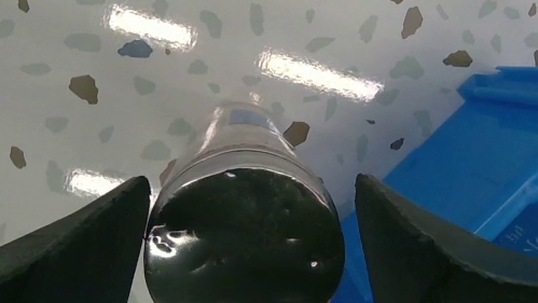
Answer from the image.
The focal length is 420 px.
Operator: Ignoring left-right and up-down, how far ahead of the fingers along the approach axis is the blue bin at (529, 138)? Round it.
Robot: 3 centimetres
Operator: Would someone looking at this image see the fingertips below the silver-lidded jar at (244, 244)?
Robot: No
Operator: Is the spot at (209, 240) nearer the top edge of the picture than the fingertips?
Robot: No
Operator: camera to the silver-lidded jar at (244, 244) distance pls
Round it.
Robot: 11 centimetres
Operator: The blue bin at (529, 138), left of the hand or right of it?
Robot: Right
